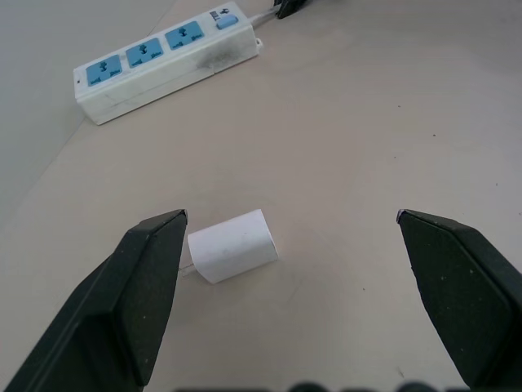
Check whether the width of the white charger @ x=232, y=246 is under 3 cm. (Y/N) -> N
Give me the range from the camera to the white charger @ x=232, y=246. Give it in centimeters. Digits only. -> 18.5
